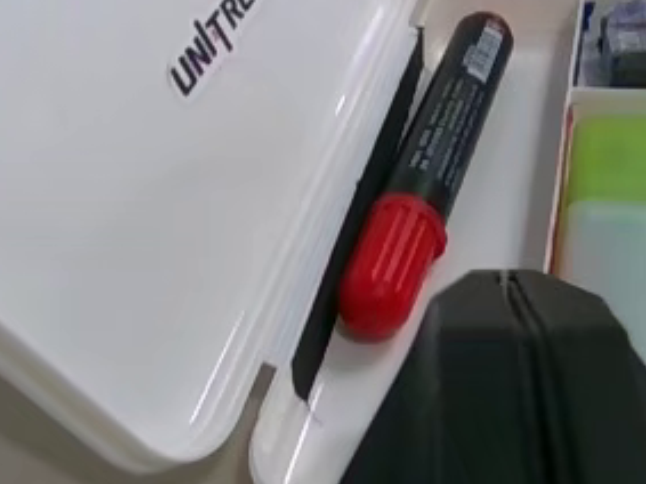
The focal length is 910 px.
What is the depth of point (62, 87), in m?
0.16
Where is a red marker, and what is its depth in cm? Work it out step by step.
Location: (402, 243)
Endpoints: (395, 163), (456, 189)
Span in pixels = √((456 − 395)² + (189 − 163)²) = 66 px
True span ≈ 1.6 cm
Depth = focal length × true span ÷ span in pixels = 910 × 1.6 ÷ 66 = 22.1 cm
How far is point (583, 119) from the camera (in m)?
0.24
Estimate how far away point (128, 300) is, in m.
0.16
